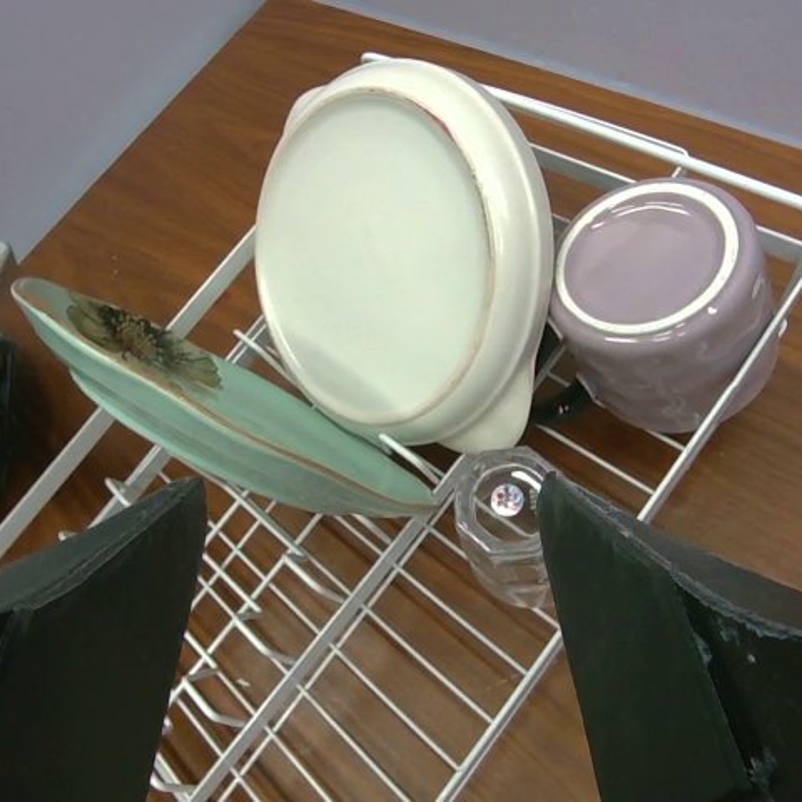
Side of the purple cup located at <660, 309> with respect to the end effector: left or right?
right
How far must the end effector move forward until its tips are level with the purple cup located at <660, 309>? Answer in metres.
0.110 m
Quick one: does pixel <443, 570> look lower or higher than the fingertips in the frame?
lower
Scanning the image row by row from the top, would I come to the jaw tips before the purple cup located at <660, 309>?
no
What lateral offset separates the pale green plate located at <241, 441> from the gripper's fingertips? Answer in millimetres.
left: 40 mm
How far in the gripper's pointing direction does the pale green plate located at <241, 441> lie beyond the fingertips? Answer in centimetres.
4.0 cm
